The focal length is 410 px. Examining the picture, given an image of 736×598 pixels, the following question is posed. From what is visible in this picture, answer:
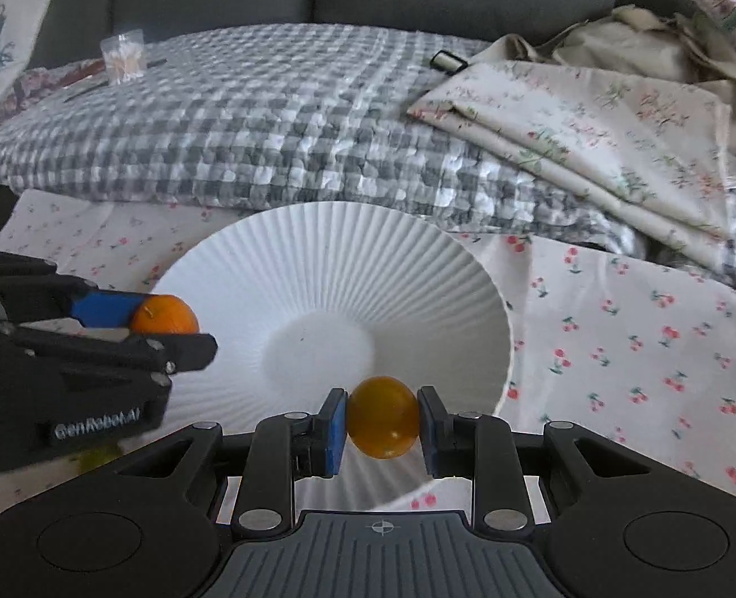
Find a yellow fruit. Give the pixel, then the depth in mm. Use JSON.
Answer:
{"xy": [383, 418], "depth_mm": 127}

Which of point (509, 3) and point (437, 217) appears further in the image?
point (509, 3)

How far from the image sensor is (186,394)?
207 millimetres

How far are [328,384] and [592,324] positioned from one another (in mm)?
176

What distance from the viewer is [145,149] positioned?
362mm

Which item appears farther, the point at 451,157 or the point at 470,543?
the point at 451,157

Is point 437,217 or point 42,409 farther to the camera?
point 437,217

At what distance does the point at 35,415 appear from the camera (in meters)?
0.085

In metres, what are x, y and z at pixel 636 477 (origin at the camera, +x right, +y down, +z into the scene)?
(0.048, 0.032, 0.059)

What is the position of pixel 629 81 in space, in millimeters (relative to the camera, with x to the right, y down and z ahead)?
(282, -237, 346)

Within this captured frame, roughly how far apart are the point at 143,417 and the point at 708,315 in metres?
0.341

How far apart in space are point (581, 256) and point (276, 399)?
224mm

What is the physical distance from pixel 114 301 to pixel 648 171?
16.02 inches

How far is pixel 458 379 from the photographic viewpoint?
0.206m

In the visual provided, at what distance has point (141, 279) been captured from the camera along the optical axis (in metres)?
0.301

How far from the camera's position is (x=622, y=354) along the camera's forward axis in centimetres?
23.4

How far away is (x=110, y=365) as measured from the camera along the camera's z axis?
0.124 meters

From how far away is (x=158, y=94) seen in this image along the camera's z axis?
0.403m
